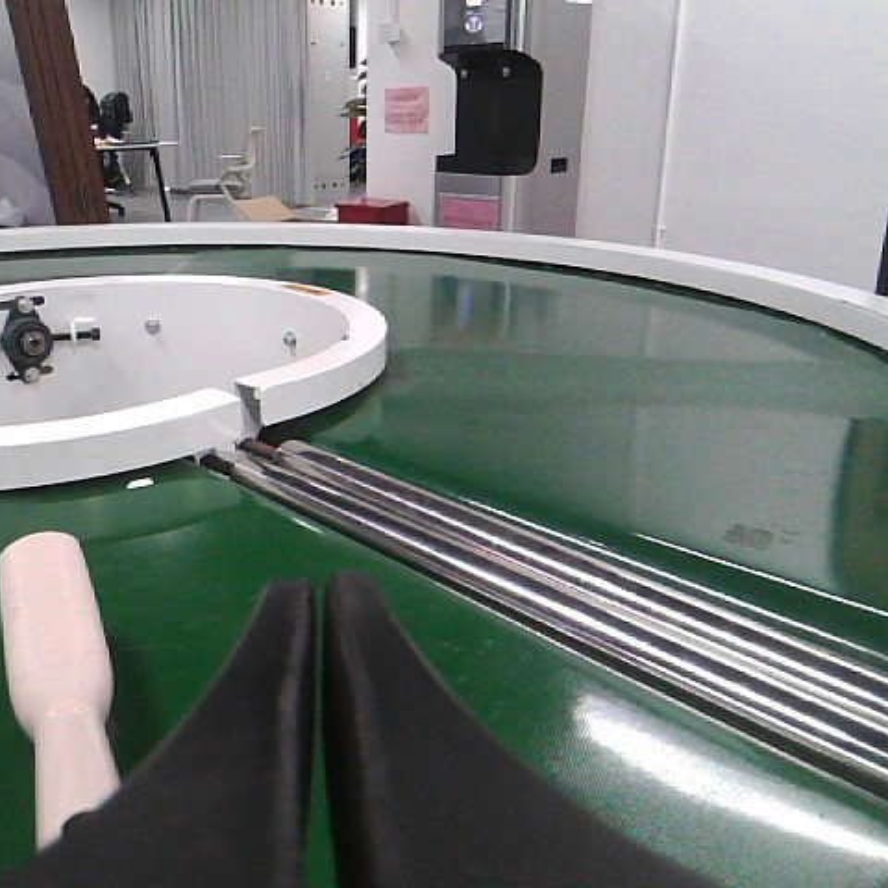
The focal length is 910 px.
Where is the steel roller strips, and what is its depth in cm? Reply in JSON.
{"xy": [552, 576], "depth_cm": 51.1}
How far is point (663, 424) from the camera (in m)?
0.737
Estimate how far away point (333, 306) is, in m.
0.997
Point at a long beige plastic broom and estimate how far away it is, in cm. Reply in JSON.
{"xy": [54, 620], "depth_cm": 37.1}
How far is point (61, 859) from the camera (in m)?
0.093
